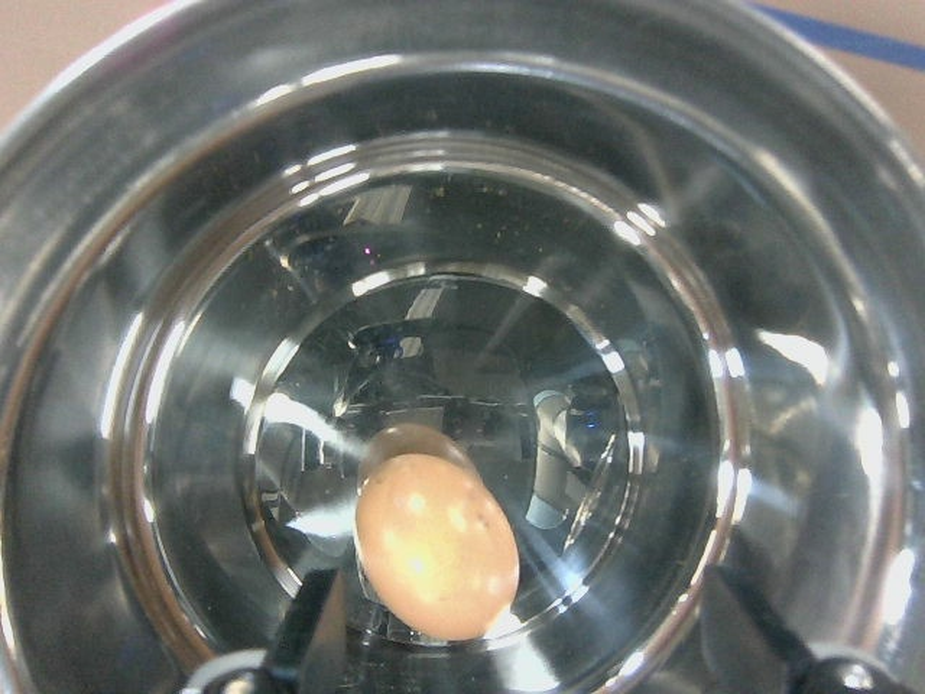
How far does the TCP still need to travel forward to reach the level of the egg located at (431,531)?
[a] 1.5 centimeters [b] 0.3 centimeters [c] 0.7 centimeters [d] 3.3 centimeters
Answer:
d
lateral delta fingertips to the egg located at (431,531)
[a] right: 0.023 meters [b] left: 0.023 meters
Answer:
b
